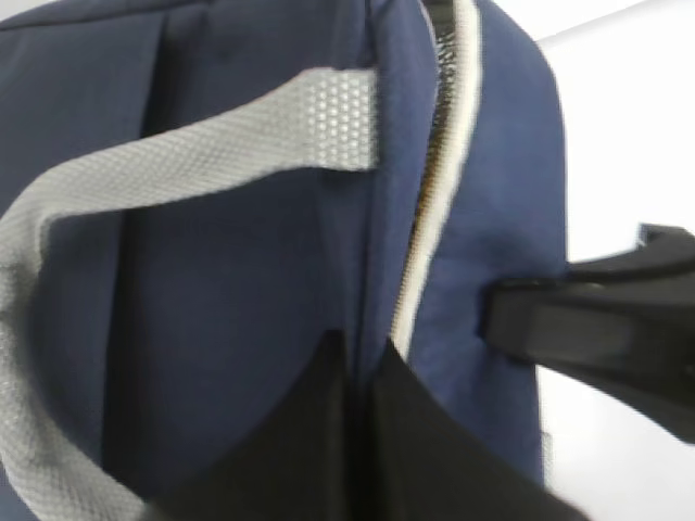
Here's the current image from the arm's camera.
What's the depth to the surface at x=608, y=134 in metres? Round it. Reply in plain English.

I'd estimate 0.62 m.

What's the depth to the surface at x=286, y=435 in metres? Round it. Reply in plain English.

I'd estimate 0.07 m.

What's the depth to the surface at x=272, y=431 in metres? Round it. Reply in plain English.

I'd estimate 0.08 m.

What's the depth to the surface at x=424, y=478 in metres? Round it. Reply in plain English.

I'd estimate 0.06 m.

